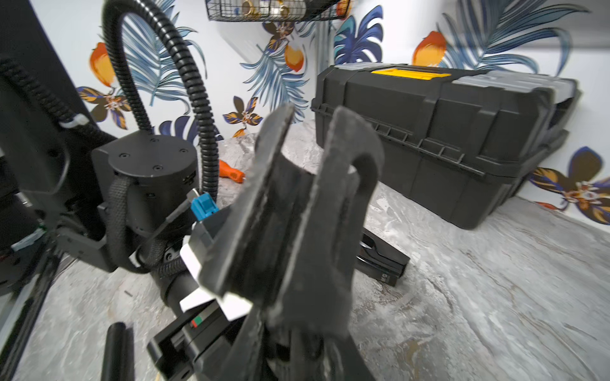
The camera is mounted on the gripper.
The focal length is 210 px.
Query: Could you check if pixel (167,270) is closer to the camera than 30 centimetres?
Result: Yes
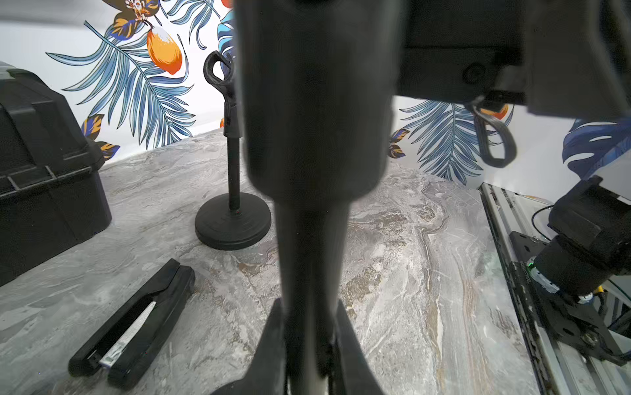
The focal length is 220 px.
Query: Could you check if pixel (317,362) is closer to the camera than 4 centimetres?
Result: No
